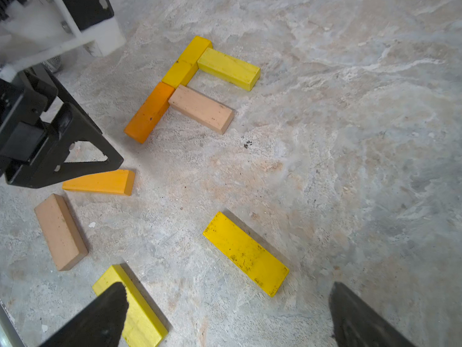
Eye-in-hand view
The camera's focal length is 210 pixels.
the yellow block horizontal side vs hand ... right
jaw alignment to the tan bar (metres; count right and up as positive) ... -0.033, 0.034
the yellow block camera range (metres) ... 0.214
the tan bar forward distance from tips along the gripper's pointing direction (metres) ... 0.226
